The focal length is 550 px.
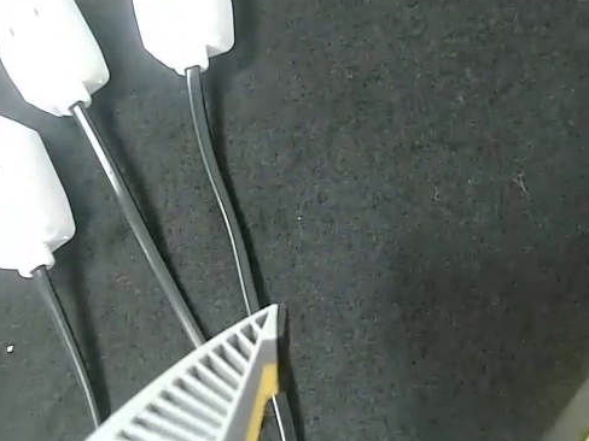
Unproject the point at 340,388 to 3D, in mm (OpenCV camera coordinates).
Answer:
(14, 49, 160)

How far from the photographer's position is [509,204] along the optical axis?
0.509 feet

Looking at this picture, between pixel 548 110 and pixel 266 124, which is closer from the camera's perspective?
pixel 548 110

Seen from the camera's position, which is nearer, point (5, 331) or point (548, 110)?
point (548, 110)

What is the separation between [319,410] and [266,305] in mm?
35

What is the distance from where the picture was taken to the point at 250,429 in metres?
0.099

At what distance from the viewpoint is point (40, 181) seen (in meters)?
0.188

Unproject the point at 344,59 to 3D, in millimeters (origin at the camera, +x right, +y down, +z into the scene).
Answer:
(16, -52, 177)

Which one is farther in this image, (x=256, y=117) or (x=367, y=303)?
(x=256, y=117)

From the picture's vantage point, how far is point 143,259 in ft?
0.606

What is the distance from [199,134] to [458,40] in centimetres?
8.7

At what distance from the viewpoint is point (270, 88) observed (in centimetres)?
18.2

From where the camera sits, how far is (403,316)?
15.8 cm

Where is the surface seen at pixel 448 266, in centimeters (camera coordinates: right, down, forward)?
(4.4, 1.3, 15.7)

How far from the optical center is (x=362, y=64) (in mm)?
175

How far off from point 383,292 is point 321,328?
0.021 metres

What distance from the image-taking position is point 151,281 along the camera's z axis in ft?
0.598

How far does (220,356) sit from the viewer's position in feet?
0.353

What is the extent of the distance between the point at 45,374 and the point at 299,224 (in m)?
0.101

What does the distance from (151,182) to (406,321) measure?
0.096 metres

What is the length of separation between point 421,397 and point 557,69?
0.102 meters
